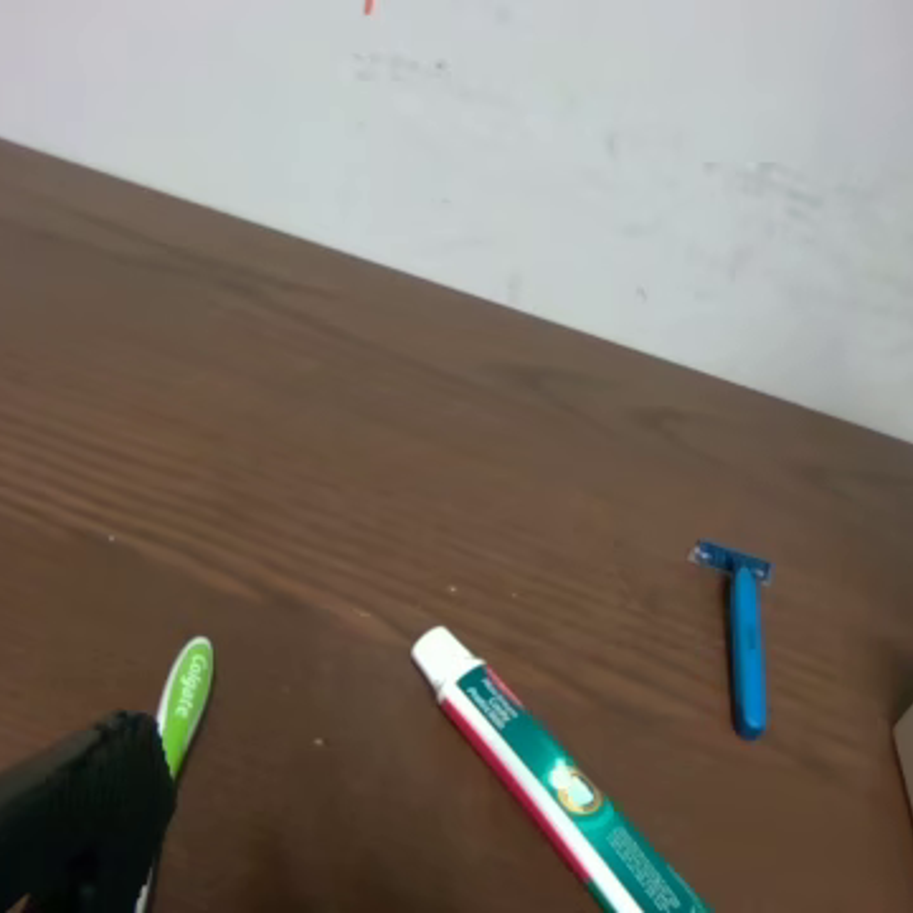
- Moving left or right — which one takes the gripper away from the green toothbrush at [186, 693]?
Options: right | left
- right
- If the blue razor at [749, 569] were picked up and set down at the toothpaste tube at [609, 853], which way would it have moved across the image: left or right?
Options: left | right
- left
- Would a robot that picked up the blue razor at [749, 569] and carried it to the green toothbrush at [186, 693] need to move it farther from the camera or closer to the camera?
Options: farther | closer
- closer
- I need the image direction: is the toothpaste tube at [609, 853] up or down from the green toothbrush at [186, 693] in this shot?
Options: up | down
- down
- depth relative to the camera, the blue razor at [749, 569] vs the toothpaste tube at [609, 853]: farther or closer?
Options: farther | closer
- farther
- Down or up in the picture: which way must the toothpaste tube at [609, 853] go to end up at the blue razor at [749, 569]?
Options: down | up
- up
